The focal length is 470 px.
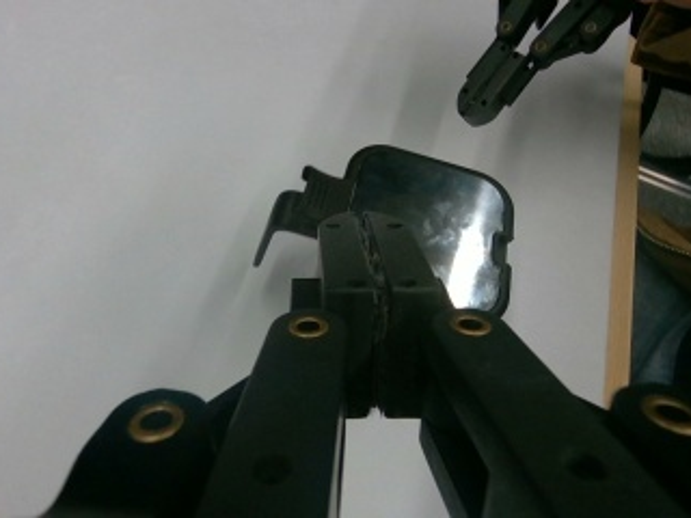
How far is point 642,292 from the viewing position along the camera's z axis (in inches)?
15.27

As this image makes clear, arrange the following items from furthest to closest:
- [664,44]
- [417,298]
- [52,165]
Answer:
[664,44]
[52,165]
[417,298]

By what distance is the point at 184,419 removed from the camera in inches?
2.33

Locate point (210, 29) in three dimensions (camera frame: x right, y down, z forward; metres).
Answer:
(-0.100, -0.170, 0.342)

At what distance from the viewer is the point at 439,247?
0.187 meters

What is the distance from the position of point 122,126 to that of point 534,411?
301mm

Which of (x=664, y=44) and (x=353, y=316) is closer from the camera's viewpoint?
(x=353, y=316)

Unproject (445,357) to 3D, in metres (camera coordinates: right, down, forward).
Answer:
(0.015, 0.015, 0.072)

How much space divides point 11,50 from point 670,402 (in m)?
0.390

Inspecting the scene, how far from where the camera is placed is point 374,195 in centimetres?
19.4

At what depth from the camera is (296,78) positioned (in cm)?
33.4

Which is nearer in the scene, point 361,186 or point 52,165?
point 361,186

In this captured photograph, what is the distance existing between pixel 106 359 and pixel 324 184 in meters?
0.139

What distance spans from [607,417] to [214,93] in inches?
12.23

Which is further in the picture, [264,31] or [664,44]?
[264,31]

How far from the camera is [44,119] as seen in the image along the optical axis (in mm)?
281

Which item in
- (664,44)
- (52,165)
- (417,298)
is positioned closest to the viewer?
(417,298)

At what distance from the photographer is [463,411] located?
0.217 ft

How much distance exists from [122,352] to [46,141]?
144 millimetres

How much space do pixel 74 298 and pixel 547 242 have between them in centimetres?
28.1

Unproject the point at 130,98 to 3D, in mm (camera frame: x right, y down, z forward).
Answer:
(-141, -105, 300)

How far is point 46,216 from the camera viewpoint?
253mm

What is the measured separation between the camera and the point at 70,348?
0.738 ft
